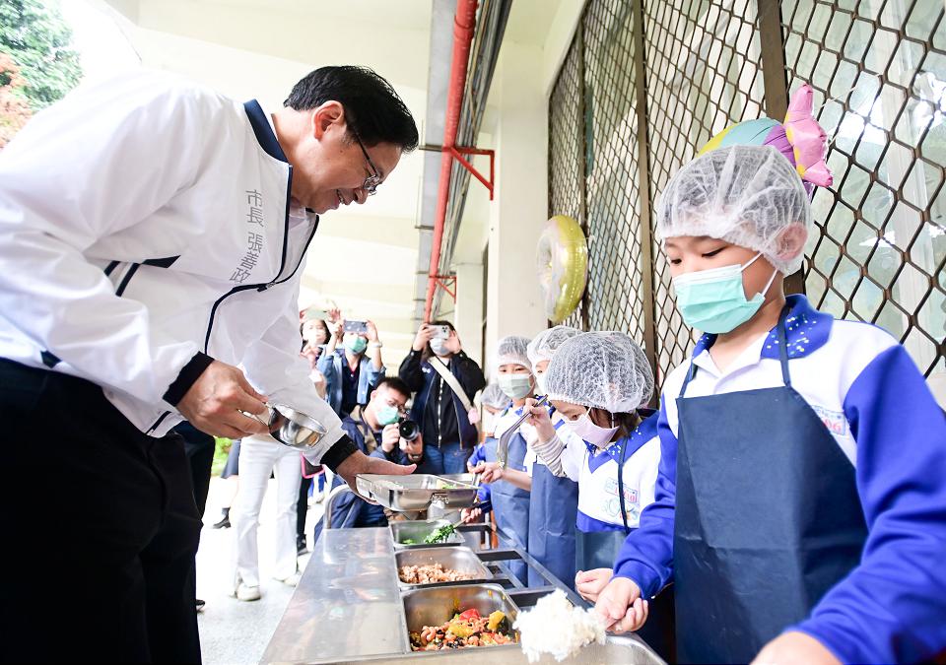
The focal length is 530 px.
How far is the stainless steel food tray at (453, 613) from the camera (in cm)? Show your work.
Edges: (404, 619), (519, 611)
Physical size ≈ 33.6 cm
Size in the image = √((519 - 404)² + (619 - 611)²) = 115 px
Distance = focal length · physical size / size in the image = 530 · 33.6 / 115 = 154.9 cm
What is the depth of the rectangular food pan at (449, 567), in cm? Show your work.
Edges: (397, 575), (485, 565)
Physical size ≈ 32.8 cm
Size in the image = √((485 - 397)² + (575 - 565)²) = 89 px
Distance = focal length · physical size / size in the image = 530 · 32.8 / 89 = 195.3 cm
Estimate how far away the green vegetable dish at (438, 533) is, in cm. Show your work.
Edges: (424, 542), (456, 525)
Physical size ≈ 14.7 cm
Size in the image = √((456 - 424)² + (542 - 525)²) = 36 px
Distance = focal length · physical size / size in the image = 530 · 14.7 / 36 = 216.4 cm
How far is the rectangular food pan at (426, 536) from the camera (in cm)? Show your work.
Edges: (392, 538), (460, 532)
Physical size ≈ 29.6 cm
Size in the image = √((460 - 392)² + (538 - 532)²) = 68 px
Distance = focal length · physical size / size in the image = 530 · 29.6 / 68 = 230.7 cm
